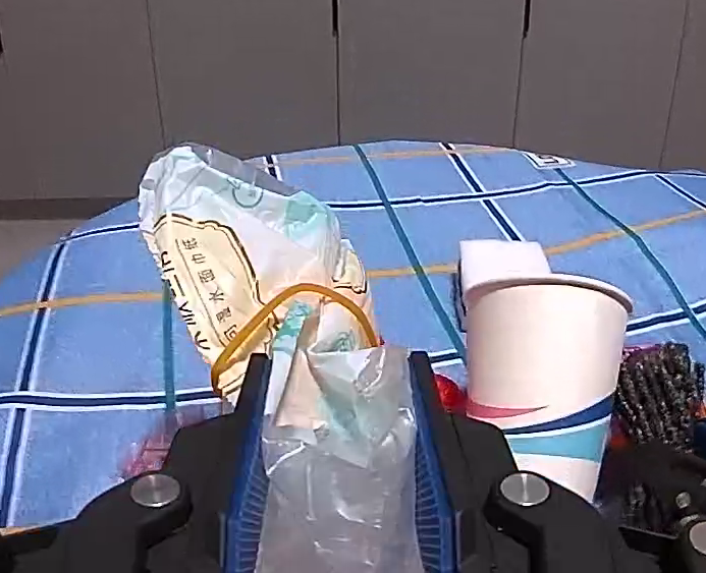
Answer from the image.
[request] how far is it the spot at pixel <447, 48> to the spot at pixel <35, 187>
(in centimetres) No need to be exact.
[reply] Best guess: 114 centimetres.
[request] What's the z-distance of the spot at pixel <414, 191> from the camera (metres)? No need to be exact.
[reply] I'd estimate 0.48 metres.
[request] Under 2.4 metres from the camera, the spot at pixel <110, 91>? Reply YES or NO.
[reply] YES
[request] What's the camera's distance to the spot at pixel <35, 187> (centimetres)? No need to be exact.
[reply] Roughly 155 centimetres.
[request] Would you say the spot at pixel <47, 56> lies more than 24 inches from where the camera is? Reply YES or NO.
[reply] YES
